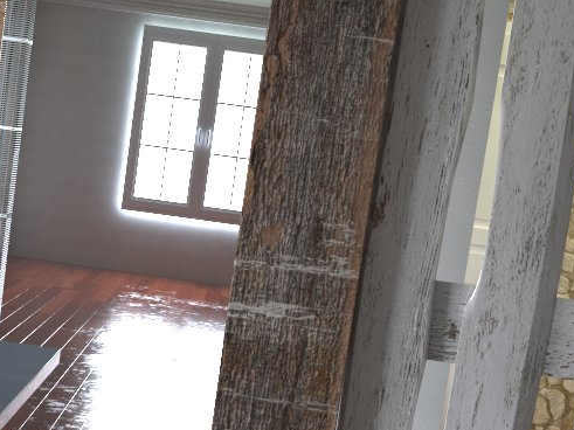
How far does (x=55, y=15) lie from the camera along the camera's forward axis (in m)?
11.1

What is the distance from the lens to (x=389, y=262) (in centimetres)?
152

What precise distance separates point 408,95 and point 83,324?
677cm

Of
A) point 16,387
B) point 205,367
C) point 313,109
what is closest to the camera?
point 313,109

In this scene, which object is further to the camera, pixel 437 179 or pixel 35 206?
pixel 35 206

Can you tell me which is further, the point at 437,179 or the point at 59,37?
the point at 59,37

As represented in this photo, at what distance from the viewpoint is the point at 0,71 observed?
15.2ft

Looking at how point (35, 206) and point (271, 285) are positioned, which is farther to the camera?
point (35, 206)

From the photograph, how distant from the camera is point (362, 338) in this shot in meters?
1.53

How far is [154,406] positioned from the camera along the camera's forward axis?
589cm

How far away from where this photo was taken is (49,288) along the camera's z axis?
943 centimetres

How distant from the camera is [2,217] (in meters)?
4.62

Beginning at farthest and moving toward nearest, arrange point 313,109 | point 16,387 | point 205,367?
point 205,367
point 16,387
point 313,109

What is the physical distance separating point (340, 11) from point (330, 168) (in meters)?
0.22

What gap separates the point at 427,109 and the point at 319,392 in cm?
43

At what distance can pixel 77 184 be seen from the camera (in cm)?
1119

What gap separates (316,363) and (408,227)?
239mm

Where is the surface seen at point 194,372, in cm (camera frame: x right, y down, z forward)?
(-62, 106, 690)

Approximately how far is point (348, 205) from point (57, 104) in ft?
33.0

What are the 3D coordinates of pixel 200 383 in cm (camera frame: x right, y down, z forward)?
(-55, 109, 660)

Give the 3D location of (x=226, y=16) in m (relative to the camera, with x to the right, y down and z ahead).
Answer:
(-0.65, -2.10, 11.05)

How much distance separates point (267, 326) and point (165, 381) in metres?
5.16

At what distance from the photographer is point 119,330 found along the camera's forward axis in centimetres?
795
